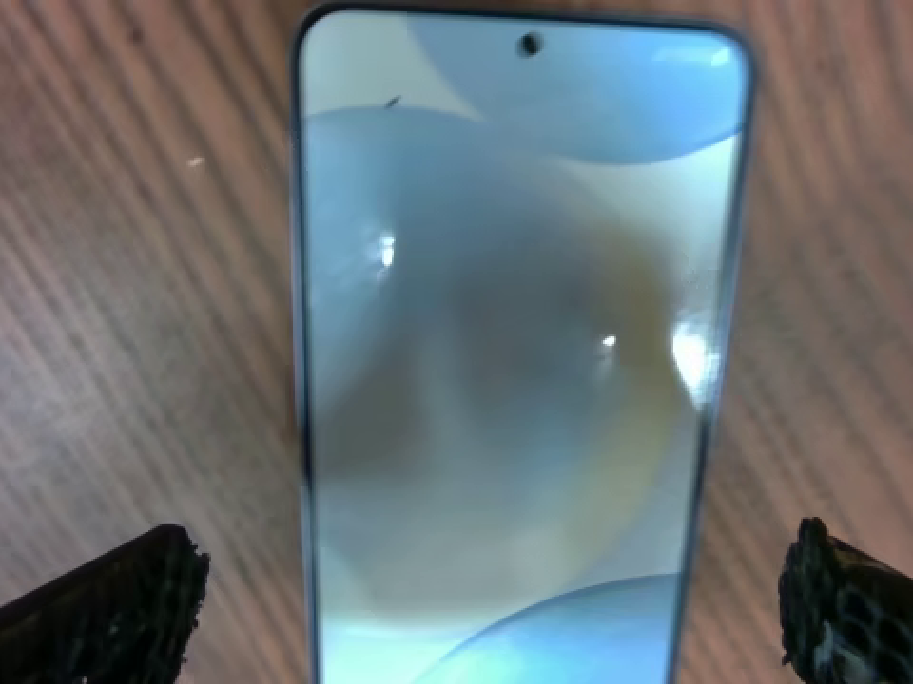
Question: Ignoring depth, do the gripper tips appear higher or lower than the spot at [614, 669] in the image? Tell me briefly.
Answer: In the image, the gripper tips appear higher than the spot at [614, 669].

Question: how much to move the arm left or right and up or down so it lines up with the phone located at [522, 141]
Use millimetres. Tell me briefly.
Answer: Shift it 4 millimeters right and 57 millimeters up.

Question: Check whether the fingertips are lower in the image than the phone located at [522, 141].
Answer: Yes.

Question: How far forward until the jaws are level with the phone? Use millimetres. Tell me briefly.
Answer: 34 millimeters from the fingertips.

